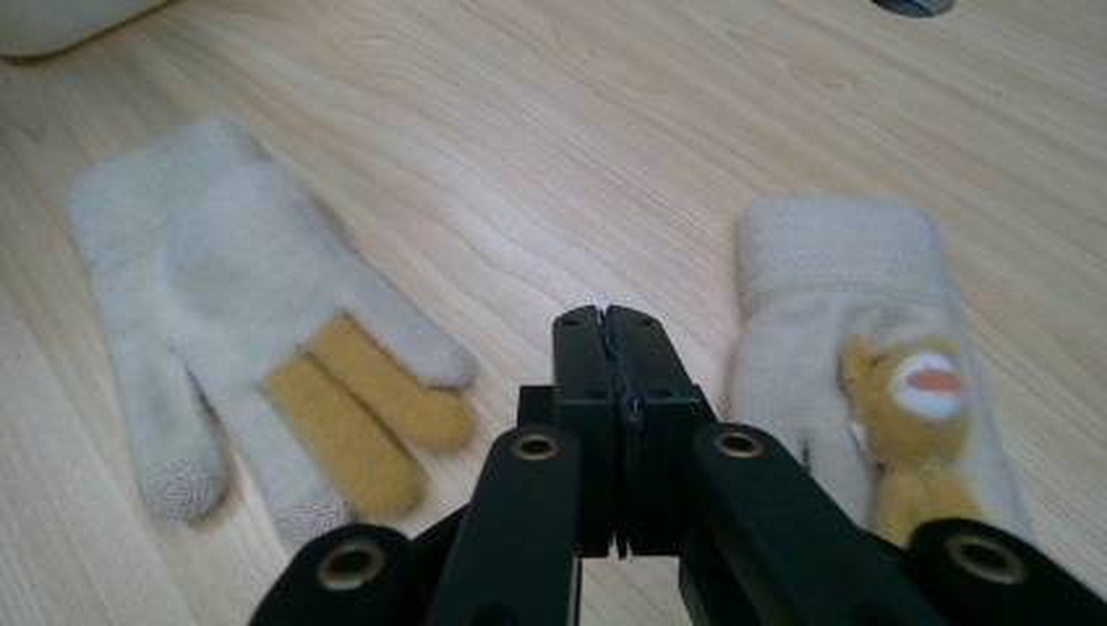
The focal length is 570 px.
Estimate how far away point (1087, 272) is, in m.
0.224
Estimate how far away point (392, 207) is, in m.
0.241
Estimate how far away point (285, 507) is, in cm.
17.0
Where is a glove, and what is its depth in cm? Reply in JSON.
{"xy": [246, 311], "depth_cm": 19.4}
